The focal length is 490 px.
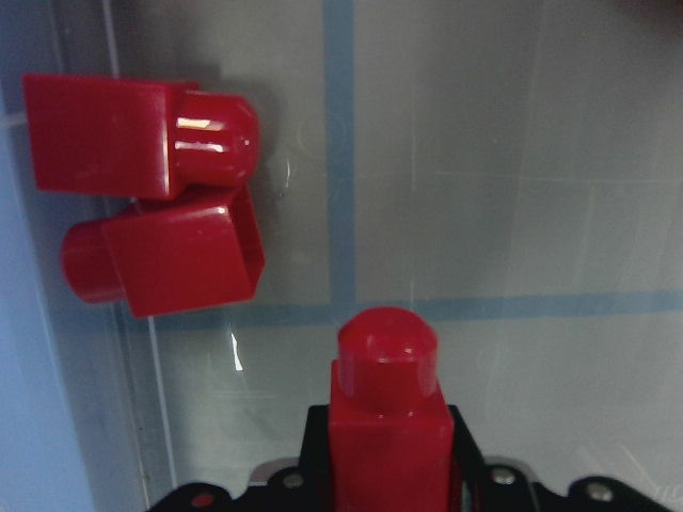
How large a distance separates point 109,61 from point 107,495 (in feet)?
0.52

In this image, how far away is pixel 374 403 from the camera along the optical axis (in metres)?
0.13

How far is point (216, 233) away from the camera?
0.14 metres

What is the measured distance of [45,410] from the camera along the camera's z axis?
166 millimetres

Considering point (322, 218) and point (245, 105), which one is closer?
point (245, 105)

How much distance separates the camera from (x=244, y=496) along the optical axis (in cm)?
11.3

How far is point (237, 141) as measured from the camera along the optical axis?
14.2 cm

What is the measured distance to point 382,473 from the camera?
0.13m

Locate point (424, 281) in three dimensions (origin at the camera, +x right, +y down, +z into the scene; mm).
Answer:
(31, 9, 190)

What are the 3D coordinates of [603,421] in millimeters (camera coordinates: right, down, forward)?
(115, 73, 220)

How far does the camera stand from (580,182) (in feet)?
0.59

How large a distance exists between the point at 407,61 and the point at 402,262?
0.232ft

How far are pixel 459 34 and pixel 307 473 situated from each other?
0.454ft

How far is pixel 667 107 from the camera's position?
0.17 meters

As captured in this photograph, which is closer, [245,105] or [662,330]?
[245,105]

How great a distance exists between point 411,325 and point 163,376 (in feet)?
0.38

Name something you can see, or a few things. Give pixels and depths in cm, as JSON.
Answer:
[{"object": "red block", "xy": [384, 416], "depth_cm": 12.6}]

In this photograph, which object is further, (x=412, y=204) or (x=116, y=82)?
(x=412, y=204)
